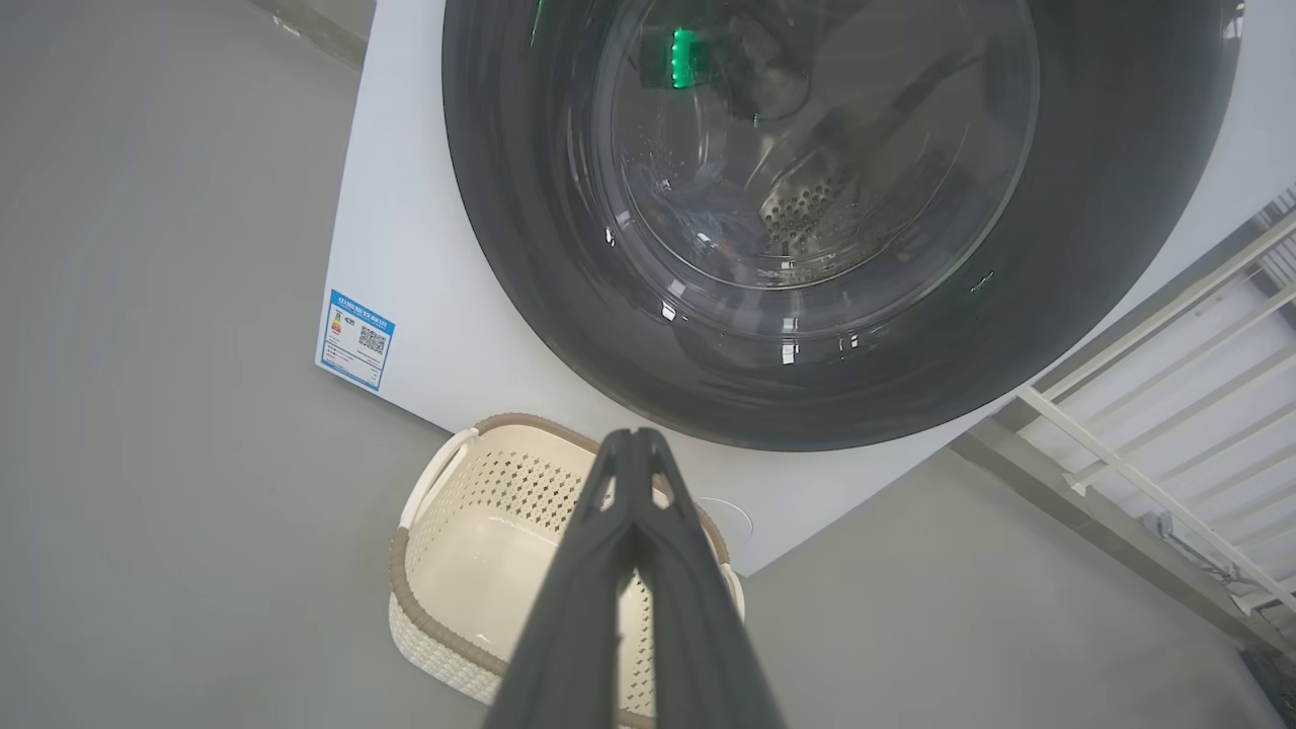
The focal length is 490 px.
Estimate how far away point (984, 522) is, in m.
1.268
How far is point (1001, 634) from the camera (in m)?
0.961
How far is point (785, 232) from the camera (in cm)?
39.6
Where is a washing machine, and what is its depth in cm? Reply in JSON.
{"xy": [744, 224], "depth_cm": 39.9}
